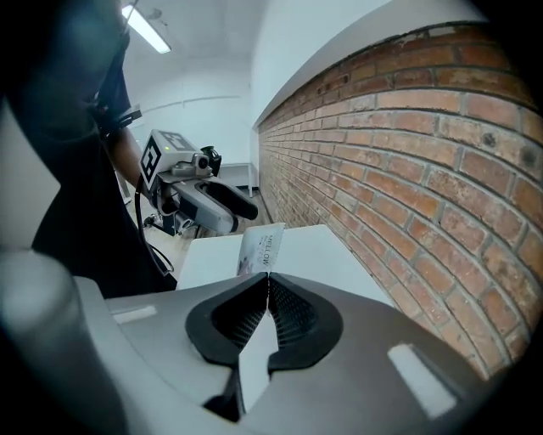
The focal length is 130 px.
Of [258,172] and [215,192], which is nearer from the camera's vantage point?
[215,192]

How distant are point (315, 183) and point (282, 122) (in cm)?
77.6

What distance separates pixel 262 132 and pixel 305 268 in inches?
86.74

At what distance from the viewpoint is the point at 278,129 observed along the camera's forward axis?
113.2 centimetres

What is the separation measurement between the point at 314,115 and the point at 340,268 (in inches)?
28.01

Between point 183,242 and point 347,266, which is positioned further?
point 183,242

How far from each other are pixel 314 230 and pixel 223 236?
0.390 metres

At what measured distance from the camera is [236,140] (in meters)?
2.451

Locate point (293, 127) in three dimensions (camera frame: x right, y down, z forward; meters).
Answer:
(0.170, -0.619, 0.806)

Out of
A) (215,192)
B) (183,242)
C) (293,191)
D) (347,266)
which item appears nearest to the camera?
(215,192)

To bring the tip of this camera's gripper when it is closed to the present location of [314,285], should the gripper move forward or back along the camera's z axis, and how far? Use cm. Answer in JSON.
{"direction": "back", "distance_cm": 2.5}

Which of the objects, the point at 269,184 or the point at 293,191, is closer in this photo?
the point at 293,191

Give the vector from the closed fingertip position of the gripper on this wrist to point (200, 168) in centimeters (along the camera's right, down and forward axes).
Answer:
(-10.6, -12.6, 8.0)

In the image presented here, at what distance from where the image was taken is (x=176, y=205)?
0.545 feet

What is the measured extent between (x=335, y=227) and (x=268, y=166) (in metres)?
1.475

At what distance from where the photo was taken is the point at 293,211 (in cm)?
101.1

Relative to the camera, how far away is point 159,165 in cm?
12.9

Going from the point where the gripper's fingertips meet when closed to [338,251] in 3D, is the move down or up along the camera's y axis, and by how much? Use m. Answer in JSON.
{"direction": "down", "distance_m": 0.090}

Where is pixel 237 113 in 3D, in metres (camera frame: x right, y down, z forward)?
(-0.680, -2.059, 2.196)

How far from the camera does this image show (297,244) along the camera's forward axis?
1.548 feet

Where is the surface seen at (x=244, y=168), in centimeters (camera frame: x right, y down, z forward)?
(-56.5, -99.6, 272.2)

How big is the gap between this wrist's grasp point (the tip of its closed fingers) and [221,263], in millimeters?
340

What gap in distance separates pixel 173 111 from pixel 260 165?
2.291 metres

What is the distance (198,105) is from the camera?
197.3 cm

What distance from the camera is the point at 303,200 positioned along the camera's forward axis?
0.809 meters

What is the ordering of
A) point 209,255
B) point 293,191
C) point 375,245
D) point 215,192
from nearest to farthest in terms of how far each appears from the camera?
1. point 215,192
2. point 375,245
3. point 209,255
4. point 293,191

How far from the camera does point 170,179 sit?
142mm
